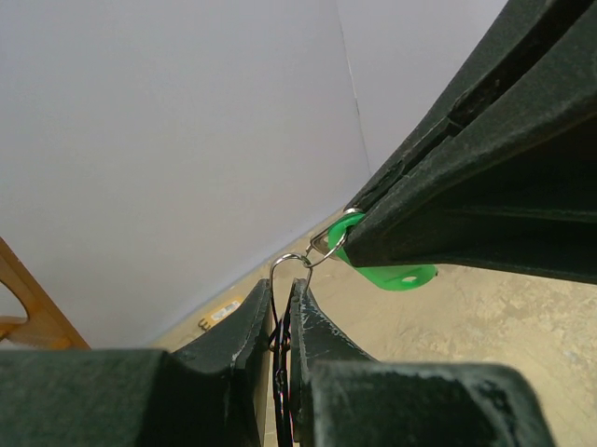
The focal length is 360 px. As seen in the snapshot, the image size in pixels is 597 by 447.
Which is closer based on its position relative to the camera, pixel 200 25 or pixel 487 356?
pixel 487 356

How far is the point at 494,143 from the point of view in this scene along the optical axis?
67 millimetres

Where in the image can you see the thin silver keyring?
[286, 261]

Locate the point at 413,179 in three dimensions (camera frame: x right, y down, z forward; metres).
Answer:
(0.026, -0.011, 0.087)

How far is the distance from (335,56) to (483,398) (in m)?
0.834

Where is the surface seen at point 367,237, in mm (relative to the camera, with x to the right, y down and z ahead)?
(18, 3, 101)

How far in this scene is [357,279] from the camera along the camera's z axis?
0.609 meters

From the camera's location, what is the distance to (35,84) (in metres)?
0.472

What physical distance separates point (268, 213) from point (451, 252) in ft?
2.164

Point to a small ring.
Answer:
(322, 245)

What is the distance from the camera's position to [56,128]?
497 millimetres

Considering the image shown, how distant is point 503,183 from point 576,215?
0.015 metres

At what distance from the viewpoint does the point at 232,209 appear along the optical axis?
27.45 inches

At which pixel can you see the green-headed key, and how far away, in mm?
[396, 276], 130 mm

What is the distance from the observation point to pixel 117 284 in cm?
59.2

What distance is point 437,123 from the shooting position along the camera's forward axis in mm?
84

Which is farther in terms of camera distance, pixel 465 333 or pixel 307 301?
pixel 465 333

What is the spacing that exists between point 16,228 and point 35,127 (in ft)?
0.465

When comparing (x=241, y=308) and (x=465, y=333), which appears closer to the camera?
(x=241, y=308)

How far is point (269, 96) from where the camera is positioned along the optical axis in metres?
0.692
